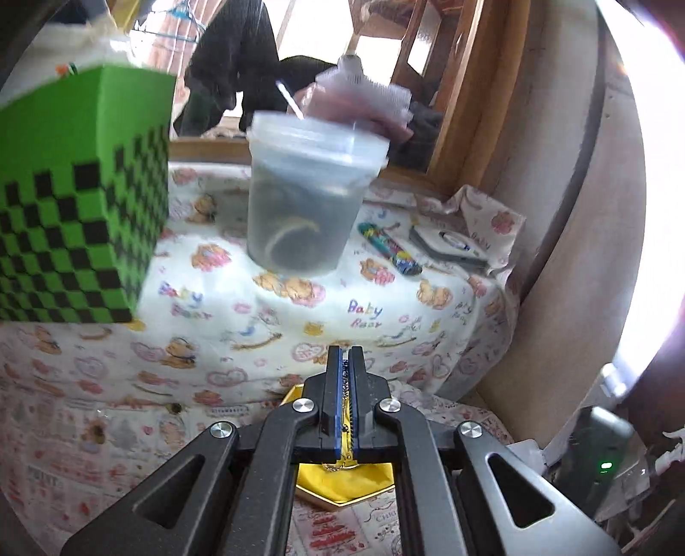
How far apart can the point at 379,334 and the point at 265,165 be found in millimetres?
161

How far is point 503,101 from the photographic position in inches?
9.69

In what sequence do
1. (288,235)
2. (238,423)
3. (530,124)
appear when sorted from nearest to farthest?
(288,235)
(238,423)
(530,124)

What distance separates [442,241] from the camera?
0.917 feet

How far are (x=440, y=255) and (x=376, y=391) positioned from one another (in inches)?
8.10

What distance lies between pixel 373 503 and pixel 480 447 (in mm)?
192

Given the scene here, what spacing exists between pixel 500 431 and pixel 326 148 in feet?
1.287

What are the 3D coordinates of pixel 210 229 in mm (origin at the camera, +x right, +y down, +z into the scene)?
(-112, -48, 202)

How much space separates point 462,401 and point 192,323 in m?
0.415

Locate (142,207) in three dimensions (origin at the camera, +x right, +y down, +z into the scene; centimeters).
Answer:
(-12.1, -4.7, 12.1)

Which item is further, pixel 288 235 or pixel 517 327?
pixel 517 327

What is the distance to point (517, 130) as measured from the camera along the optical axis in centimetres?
26.5

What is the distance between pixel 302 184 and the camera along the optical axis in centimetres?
14.2

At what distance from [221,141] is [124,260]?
0.610 feet

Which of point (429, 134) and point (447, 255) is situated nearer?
point (447, 255)

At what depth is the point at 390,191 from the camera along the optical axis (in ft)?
0.922

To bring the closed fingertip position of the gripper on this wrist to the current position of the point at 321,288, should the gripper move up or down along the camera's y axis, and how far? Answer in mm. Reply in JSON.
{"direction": "up", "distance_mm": 33}

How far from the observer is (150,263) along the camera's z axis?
0.149 meters

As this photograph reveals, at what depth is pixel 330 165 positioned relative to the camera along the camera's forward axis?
13.8 cm

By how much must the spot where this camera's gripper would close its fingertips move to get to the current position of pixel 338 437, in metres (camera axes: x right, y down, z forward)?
(-0.001, 0.011, -0.061)

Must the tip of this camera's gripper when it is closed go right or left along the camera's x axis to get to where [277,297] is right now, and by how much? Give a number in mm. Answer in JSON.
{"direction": "left", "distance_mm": 41}

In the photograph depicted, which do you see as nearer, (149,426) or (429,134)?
(149,426)

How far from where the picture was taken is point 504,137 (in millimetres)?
271

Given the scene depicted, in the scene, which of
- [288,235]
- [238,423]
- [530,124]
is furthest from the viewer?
[530,124]

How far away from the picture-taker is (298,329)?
0.633 feet

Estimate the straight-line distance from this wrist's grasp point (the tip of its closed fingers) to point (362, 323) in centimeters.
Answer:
7.6

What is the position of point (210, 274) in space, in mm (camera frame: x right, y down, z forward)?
(-86, -7, 158)
